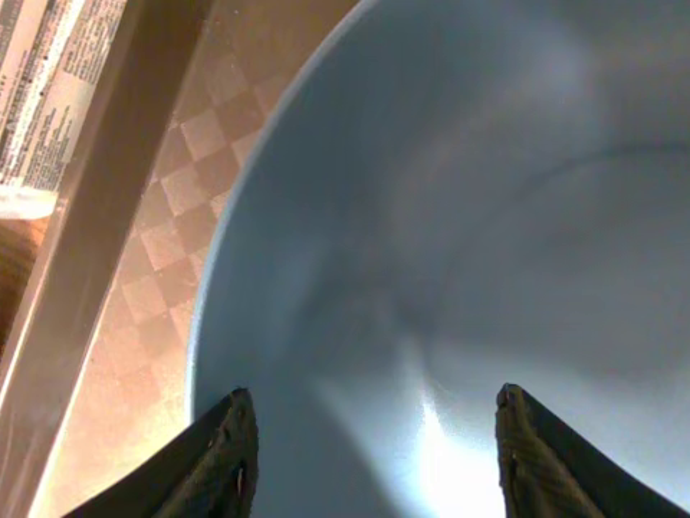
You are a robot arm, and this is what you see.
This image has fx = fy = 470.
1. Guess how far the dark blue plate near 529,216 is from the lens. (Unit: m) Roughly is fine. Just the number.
0.12
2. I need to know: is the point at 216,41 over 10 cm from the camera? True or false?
True
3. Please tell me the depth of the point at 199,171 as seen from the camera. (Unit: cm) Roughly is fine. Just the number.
14
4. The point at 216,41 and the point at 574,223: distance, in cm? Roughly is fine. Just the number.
12
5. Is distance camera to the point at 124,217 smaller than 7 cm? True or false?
False
